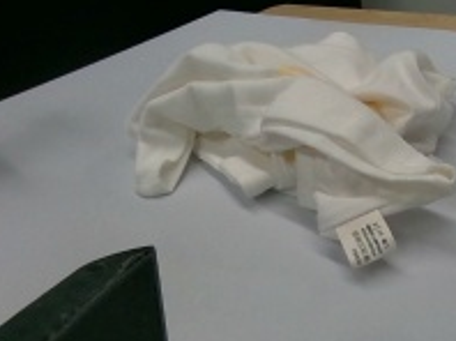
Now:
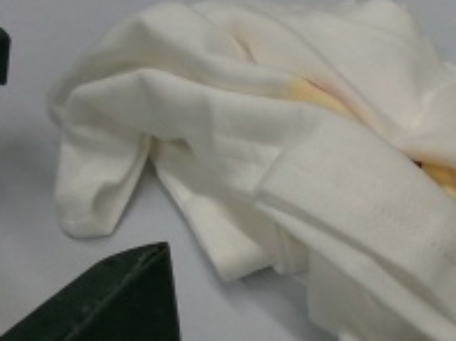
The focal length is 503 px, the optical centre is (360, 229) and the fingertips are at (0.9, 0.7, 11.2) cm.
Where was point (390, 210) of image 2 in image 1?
[332, 112]
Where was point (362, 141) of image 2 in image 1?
[317, 85]
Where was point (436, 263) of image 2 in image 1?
[358, 134]
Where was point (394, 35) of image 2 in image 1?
[345, 48]
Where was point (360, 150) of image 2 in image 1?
[316, 88]
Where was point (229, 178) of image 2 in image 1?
[245, 131]
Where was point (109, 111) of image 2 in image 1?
[169, 115]
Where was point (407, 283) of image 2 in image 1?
[344, 146]
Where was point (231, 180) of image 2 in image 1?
[246, 132]
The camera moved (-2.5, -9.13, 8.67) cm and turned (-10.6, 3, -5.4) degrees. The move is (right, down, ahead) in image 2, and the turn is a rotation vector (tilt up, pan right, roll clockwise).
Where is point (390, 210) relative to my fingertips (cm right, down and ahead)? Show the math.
Match in image 1: (332, 112)
Lens distortion: small
Corrected for the turn = (332, 112) rotated by (10.6, -3, 5.4) degrees = (319, 4)
Parallax in y = 4 - 210 = -206 px
Pixels from centre = 4 - 229 = -225 px
Depth = (focal length * move down - pixels from centre * move ahead) / parallax = (503 * (-9.13) - (-225) * 8.67) / (-206) = (-4592.39 - (-1950.75)) / (-206) = -2641.64 / (-206) = 12.8 cm
Right of the camera = (x - centre x) * depth / focal length = (390 - 360) * 12.8 / 503 = 0.8 cm
Down from the camera = (y - centre y) * depth / focal length = (210 - 229) * 12.8 / 503 = -0.5 cm
Offset = (right, down, depth) - fingertips = (0.8, -0.5, 12.8) - (0.9, 0.7, 11.2) = (-0.1, -1.2, 1.6) cm
Between the fingers? no
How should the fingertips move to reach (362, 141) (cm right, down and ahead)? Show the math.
Match in image 1: (317, 85)
Lens distortion: small
Corrected for the turn = (317, 85) rotated by (10.6, -3, 5.4) degrees = (306, -29)
Parallax in y = -29 - 141 = -170 px
Pixels from centre = -29 - 229 = -258 px
Depth = (focal length * move down - pixels from centre * move ahead) / parallax = (503 * (-9.13) - (-258) * 8.67) / (-170) = (-4592.39 - (-2236.86)) / (-170) = -2355.53 / (-170) = 13.9 cm
Right of the camera = (x - centre x) * depth / focal length = (362 - 360) * 13.9 / 503 = 0.1 cm
Down from the camera = (y - centre y) * depth / focal length = (141 - 229) * 13.9 / 503 = -2.4 cm
Offset = (right, down, depth) - fingertips = (0.1, -2.4, 13.9) - (0.9, 0.7, 11.2) = (-0.8, -3.1, 2.7) cm
Between the fingers? no
